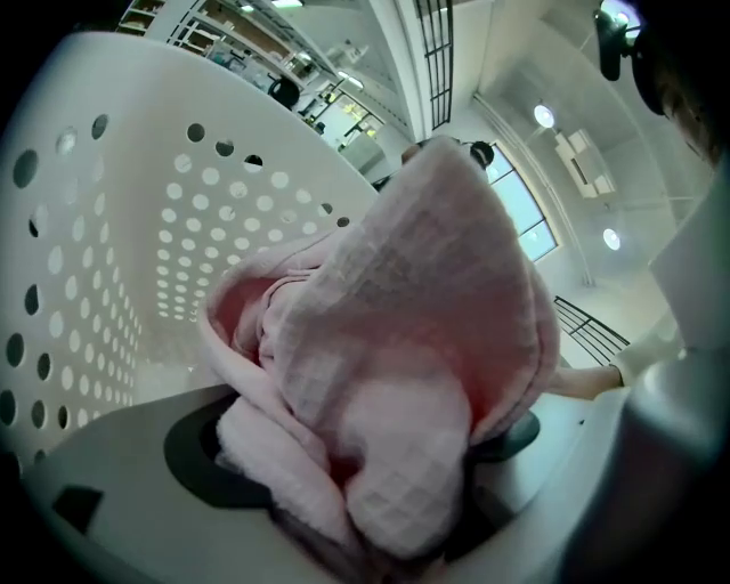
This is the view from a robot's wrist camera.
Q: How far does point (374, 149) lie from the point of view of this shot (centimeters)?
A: 390.1 centimeters.
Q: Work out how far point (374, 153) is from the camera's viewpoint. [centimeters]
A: 393.2 centimeters.
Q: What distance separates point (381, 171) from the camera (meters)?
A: 4.346 meters.
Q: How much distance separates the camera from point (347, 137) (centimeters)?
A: 433.7 centimeters.
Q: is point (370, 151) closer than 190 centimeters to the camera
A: No.
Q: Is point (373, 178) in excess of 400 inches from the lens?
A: No.
